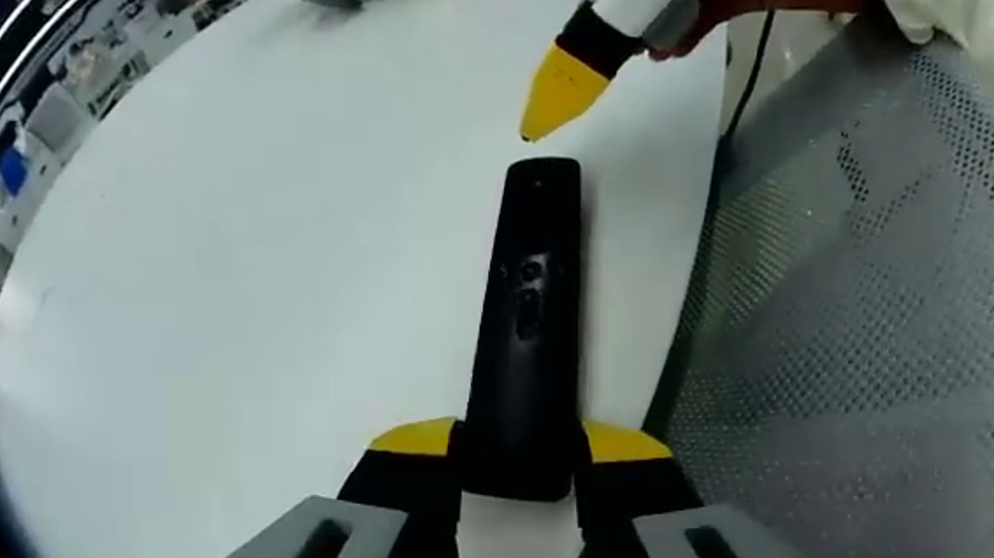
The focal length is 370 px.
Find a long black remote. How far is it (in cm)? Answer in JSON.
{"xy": [517, 434], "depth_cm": 10.2}
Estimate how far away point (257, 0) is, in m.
0.610
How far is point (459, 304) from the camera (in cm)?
15.4
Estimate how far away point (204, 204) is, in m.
0.196
